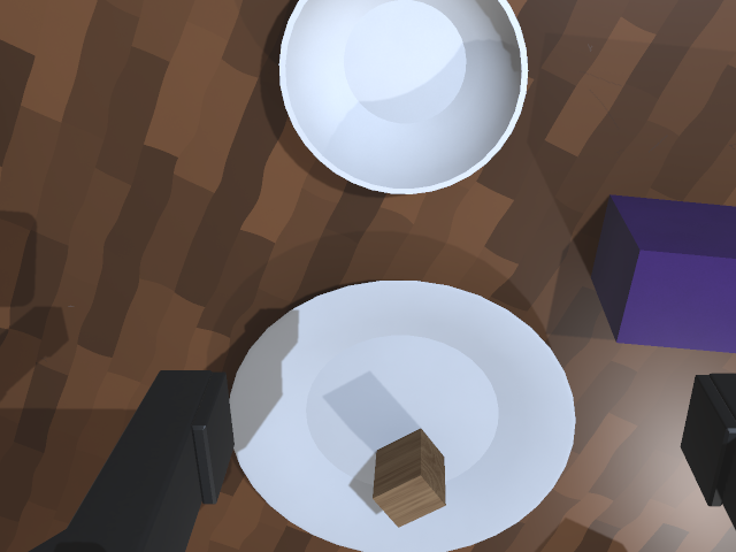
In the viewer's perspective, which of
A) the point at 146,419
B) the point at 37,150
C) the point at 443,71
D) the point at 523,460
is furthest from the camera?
the point at 523,460

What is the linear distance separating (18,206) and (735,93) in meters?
0.400

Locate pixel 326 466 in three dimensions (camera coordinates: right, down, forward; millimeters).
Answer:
(-28, 129, 530)

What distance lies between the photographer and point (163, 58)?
0.413 metres

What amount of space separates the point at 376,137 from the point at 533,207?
98 mm

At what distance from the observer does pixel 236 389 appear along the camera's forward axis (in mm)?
487

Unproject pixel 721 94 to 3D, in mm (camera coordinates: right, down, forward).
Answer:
(186, -95, 401)

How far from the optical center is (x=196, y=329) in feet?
1.612

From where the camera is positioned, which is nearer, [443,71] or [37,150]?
[443,71]

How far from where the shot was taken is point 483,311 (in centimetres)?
45.1

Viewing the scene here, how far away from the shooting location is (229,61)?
41.2cm

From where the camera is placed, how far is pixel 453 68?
40.1cm

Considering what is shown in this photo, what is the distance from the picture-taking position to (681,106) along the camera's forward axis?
405mm

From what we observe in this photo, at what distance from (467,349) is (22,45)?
297 mm

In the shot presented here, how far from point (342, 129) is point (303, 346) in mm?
141

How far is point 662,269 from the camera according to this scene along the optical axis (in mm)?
373

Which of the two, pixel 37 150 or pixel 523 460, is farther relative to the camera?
pixel 523 460

